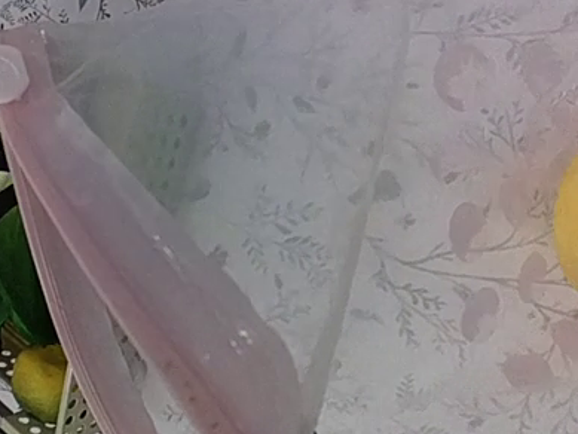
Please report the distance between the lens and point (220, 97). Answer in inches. approximately 13.1 in
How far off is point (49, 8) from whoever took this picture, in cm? approximately 43.3 cm
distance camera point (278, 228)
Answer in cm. approximately 31.8 cm
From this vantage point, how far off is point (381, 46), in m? approximately 0.306 m
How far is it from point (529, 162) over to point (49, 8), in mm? approximately 445 mm
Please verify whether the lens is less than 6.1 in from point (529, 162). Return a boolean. false
